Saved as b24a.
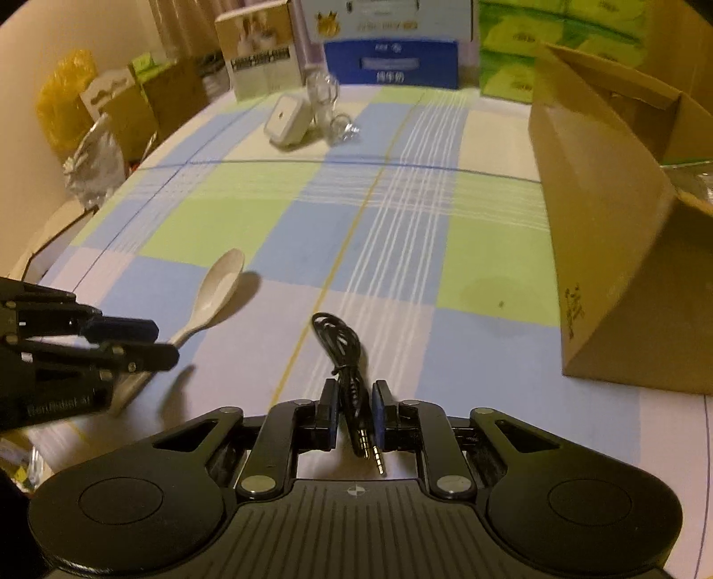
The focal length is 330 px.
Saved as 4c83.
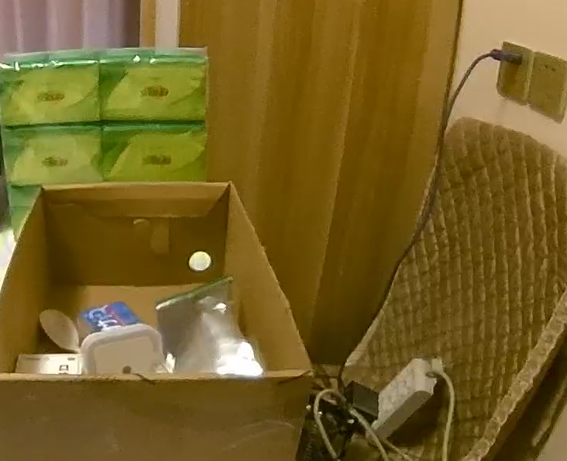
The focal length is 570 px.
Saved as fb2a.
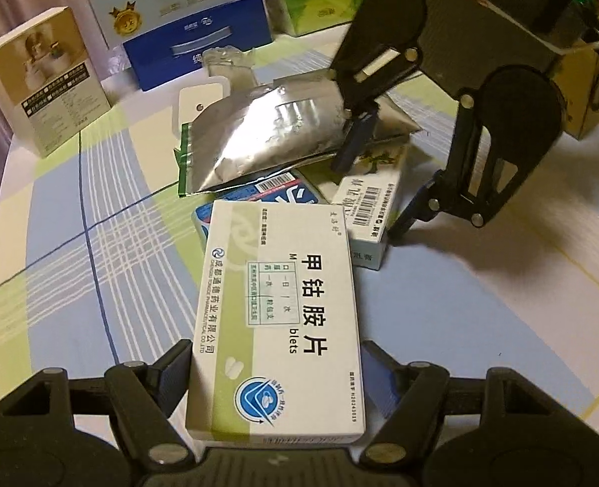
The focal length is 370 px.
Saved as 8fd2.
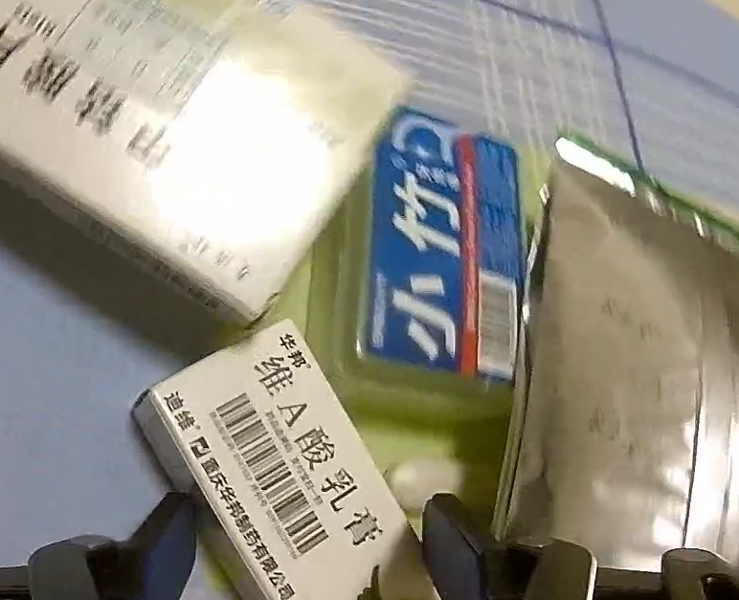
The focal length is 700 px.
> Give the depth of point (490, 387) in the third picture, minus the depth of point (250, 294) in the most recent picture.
-5.5cm
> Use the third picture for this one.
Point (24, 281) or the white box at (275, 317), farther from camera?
point (24, 281)
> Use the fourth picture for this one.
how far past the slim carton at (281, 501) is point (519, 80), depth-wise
11.5cm
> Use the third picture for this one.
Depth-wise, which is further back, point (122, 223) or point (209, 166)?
point (122, 223)
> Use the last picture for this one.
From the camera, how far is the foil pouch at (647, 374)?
15.1cm
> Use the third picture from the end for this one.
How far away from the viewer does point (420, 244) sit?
102.5cm
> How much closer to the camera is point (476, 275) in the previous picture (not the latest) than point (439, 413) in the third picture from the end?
65.8cm
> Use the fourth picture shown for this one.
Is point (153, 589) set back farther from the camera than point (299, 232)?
no
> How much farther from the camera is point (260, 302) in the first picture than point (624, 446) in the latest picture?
8.4cm
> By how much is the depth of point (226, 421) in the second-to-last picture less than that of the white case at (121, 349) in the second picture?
30.1cm
